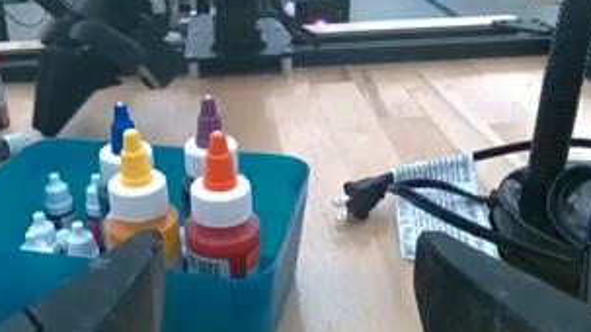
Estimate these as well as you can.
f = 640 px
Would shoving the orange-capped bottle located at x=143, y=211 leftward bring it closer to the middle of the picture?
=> No
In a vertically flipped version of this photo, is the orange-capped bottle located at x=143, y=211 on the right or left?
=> Left
